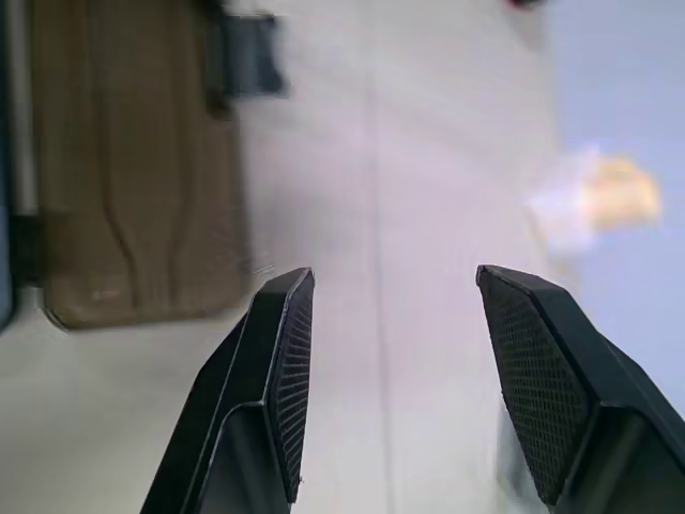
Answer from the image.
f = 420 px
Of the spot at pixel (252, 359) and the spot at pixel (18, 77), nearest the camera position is the spot at pixel (252, 359).
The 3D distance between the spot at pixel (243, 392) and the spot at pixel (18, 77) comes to 17.9 cm.
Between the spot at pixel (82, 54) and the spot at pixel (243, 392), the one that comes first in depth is the spot at pixel (243, 392).
